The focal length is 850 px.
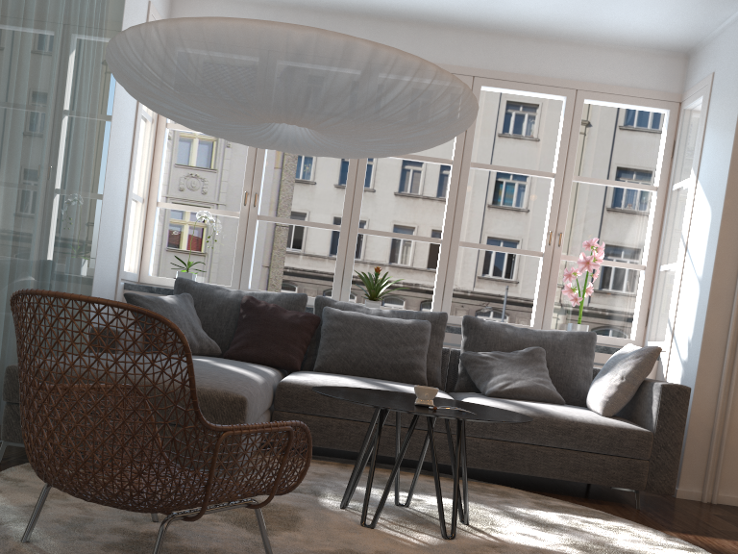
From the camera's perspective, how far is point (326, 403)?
4.22 meters

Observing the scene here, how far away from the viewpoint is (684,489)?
4.80m

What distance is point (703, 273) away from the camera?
499 cm

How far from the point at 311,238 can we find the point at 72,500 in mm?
59928

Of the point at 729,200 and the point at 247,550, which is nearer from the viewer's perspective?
the point at 247,550

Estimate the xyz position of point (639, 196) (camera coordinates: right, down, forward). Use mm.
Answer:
(16710, -4871, 54146)

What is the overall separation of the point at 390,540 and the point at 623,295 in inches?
2093

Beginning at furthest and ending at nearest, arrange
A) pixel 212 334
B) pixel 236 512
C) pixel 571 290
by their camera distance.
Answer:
pixel 571 290 → pixel 212 334 → pixel 236 512

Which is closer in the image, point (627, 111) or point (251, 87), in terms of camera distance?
point (251, 87)

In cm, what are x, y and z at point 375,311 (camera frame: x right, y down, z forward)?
(4, 21, 522)

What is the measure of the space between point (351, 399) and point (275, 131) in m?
1.25

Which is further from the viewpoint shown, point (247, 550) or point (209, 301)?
point (209, 301)

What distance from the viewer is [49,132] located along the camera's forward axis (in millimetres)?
3988

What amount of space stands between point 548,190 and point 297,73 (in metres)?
57.0

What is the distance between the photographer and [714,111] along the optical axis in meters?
5.28

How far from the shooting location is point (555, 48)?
19.4 feet

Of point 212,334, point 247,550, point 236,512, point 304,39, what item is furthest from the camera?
point 212,334

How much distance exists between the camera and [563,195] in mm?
5837

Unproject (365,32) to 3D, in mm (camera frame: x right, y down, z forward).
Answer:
(-27, -1615, 5892)

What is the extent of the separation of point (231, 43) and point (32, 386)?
4.10 feet

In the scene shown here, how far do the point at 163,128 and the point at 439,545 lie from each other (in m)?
3.89

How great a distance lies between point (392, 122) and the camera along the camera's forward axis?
3.18 meters

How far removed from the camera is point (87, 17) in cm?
436
